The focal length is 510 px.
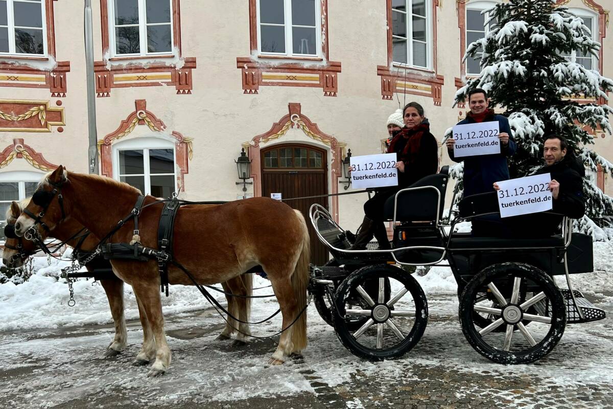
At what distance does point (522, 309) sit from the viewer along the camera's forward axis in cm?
405

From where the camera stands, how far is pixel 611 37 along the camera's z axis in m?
12.7

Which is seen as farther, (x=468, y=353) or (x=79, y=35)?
(x=79, y=35)

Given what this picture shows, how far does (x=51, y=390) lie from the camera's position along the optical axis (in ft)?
12.3

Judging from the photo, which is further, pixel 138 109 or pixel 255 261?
pixel 138 109

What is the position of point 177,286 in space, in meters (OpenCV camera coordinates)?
(-1.90, 1.20, 7.46)

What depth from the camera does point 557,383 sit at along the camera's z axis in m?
3.55

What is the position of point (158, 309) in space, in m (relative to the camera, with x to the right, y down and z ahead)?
(-1.21, 0.86, 4.14)

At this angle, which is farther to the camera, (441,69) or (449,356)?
(441,69)

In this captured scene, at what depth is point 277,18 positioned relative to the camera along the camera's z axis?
32.3ft

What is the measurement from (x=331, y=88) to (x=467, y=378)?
280 inches

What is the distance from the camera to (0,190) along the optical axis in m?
9.25

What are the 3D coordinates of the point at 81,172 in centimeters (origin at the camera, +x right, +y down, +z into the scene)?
(-411, -59, 928)

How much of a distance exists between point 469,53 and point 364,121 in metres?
2.29

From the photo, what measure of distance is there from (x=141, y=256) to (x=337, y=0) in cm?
754

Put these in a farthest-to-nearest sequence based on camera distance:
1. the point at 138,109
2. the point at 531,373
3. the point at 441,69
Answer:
the point at 441,69 > the point at 138,109 > the point at 531,373

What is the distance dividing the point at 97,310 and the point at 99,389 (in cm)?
324

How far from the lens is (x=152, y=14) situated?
9.56 meters

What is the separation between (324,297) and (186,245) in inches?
71.4

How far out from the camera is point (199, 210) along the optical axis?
4.34m

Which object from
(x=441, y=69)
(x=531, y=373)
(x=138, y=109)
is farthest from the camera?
(x=441, y=69)

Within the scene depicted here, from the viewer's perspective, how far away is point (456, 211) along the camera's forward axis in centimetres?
496

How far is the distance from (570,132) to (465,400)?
21.8 feet
